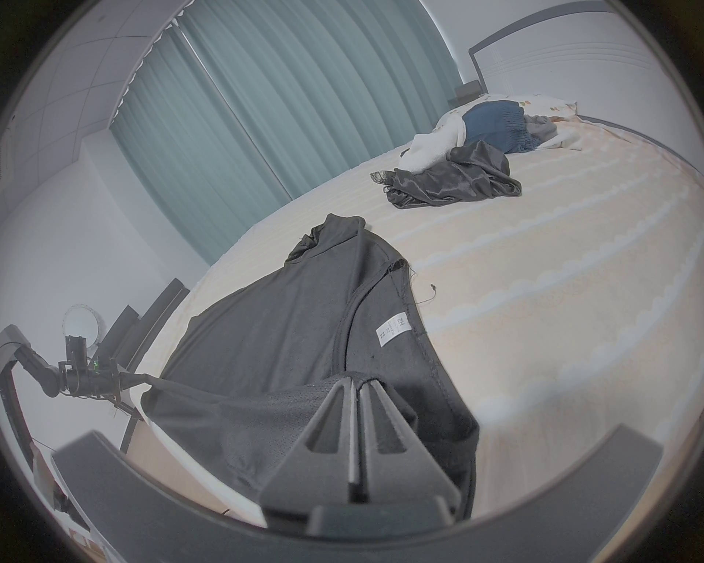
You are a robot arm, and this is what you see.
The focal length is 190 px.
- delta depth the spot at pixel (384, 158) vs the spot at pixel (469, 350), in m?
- 0.759 m
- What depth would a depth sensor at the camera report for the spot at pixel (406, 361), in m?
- 0.133 m
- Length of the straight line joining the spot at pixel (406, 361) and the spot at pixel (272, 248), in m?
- 0.538 m
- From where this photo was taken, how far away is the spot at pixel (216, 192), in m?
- 1.588 m
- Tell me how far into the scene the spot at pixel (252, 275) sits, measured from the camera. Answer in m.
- 0.467 m
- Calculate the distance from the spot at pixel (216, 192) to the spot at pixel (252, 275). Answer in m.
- 1.828 m
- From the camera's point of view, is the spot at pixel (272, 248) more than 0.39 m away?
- yes
